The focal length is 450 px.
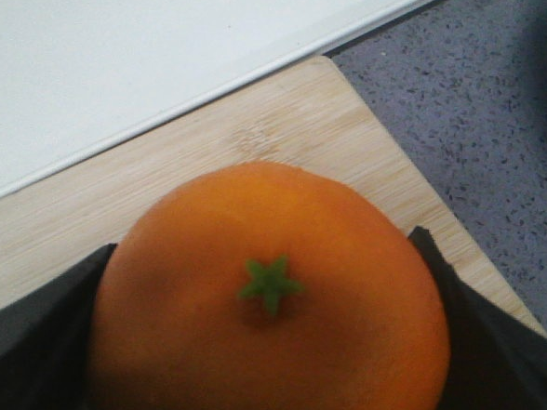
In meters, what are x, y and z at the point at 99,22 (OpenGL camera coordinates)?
(-0.074, 0.078, -0.192)

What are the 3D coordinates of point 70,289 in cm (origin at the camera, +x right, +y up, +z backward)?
(-3.8, -1.6, -8.7)

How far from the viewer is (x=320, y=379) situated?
2.89 inches

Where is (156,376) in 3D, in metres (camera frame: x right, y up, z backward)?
(-0.019, -0.028, -0.076)

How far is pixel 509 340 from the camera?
0.256 ft

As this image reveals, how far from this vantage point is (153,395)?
76mm

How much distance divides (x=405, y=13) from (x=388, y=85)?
0.131 ft

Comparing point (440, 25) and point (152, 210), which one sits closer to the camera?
point (152, 210)

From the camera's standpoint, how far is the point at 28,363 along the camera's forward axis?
0.07 m

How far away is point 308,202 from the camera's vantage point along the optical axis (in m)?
0.09

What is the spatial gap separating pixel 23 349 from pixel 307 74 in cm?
12.8

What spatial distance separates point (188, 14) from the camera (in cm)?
19.5

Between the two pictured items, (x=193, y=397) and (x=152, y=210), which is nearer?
(x=193, y=397)

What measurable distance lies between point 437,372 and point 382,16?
14.2 cm

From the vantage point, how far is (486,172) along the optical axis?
170 millimetres

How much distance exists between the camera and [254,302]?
0.08 m

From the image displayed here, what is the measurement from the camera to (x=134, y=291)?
84mm

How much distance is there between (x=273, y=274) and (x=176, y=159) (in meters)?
0.09

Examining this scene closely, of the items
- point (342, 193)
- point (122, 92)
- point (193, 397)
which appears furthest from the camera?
point (122, 92)

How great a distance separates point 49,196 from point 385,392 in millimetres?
120

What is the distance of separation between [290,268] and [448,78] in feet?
0.46

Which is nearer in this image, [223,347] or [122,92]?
[223,347]

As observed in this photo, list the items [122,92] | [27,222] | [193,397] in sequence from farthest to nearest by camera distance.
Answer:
[122,92]
[27,222]
[193,397]
